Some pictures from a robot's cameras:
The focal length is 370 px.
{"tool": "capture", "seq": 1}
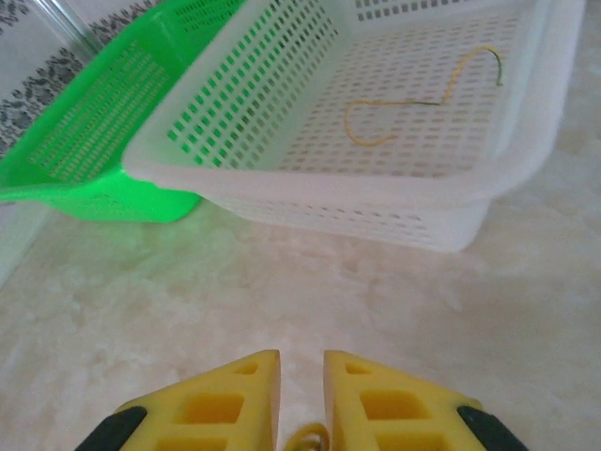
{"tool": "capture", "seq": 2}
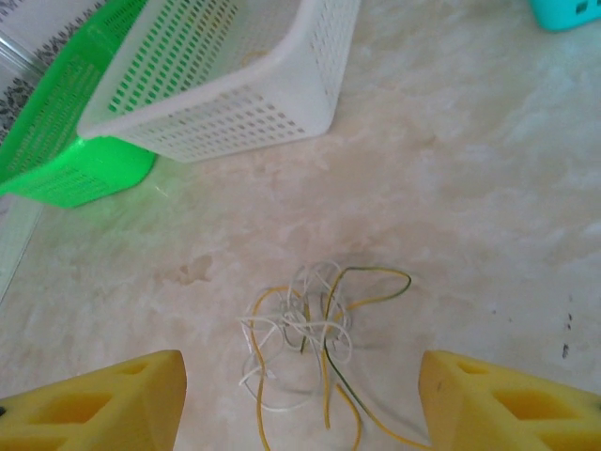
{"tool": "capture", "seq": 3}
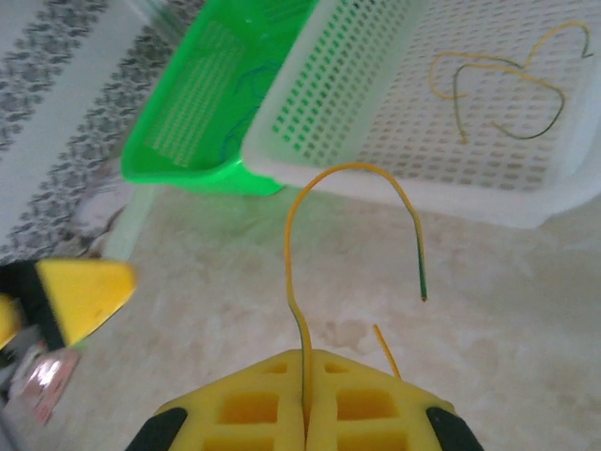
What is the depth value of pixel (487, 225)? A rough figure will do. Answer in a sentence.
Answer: The distance from the camera to pixel (487, 225) is 29 centimetres.
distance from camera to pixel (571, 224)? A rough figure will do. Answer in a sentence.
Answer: Looking through the camera, pixel (571, 224) is about 25 centimetres away.
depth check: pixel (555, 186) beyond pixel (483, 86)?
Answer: no
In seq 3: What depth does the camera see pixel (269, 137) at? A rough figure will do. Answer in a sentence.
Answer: Pixel (269, 137) lies at roughly 33 centimetres from the camera.
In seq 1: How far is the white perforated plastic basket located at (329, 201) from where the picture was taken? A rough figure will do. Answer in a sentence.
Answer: The estimated depth of the white perforated plastic basket located at (329, 201) from the camera is 16 centimetres.
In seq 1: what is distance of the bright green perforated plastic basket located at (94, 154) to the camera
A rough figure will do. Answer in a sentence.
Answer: Looking through the camera, the bright green perforated plastic basket located at (94, 154) is about 48 centimetres away.
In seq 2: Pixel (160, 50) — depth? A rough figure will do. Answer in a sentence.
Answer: Pixel (160, 50) appears at a camera distance of 42 centimetres.
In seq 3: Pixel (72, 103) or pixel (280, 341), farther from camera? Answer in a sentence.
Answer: Comparing how far pixel (72, 103) and pixel (280, 341) are from the camera, the farther is pixel (72, 103).
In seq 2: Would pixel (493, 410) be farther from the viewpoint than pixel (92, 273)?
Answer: no
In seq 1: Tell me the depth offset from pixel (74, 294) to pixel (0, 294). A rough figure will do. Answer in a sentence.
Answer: Along the optical axis, pixel (0, 294) lies beyond pixel (74, 294) by 6 centimetres.
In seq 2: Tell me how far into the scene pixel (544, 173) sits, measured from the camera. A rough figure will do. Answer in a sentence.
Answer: The camera sees pixel (544, 173) at a depth of 21 centimetres.
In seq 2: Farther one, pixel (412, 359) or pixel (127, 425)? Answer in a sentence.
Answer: Given pixel (412, 359) and pixel (127, 425), the farther one from the lens is pixel (412, 359).
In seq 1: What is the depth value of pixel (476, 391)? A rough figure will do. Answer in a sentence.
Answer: The camera's distance to pixel (476, 391) comes out to 18 centimetres.
